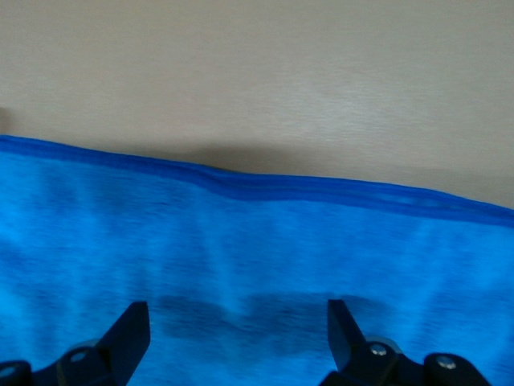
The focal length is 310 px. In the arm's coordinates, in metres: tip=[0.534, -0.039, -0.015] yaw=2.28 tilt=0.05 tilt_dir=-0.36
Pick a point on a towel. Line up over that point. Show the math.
Towel: at (258, 266)
Spot straight below the gripper: (238, 307)
Offset right in the image ≈ 0.011 m
Offset up in the image ≈ 0.027 m
Image right, in the arm's axes = (cos(yaw), sin(yaw)) = (cos(2.28), sin(2.28)) = (-0.651, 0.759)
Image up, in the arm's axes = (-sin(yaw), cos(yaw)) = (-0.759, -0.651)
Move = offset right × image right + offset up × image up = 0.011 × (-0.651, 0.759) + 0.027 × (-0.759, -0.651) = (-0.028, -0.009) m
Target = tip + move = (0.534, -0.039) + (-0.028, -0.009) = (0.506, -0.048) m
Distance to move = √((-0.028)² + (-0.009)²) = 0.029 m
Lined up to begin with (within 0.02 m)? 0.029 ≥ 0.02, so no
